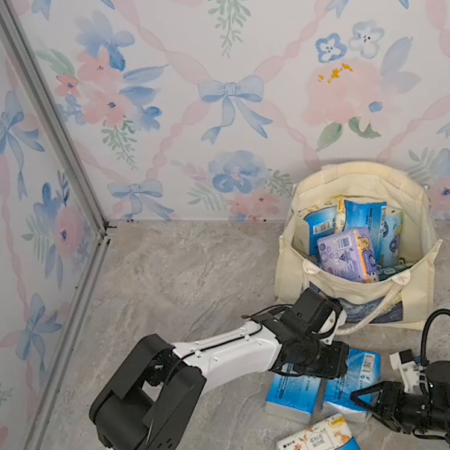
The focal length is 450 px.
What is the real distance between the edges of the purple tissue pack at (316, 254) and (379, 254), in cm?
12.3
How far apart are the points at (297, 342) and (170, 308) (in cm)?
47.6
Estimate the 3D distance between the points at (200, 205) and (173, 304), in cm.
30.5
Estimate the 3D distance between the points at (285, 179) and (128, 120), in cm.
40.1
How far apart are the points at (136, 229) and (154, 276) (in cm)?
18.9
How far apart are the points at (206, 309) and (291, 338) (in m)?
0.436
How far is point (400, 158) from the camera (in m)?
1.120
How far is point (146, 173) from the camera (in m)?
1.149
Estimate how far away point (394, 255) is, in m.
1.012
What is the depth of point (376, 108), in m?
1.021
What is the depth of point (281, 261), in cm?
89.4
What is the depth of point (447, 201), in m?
1.225
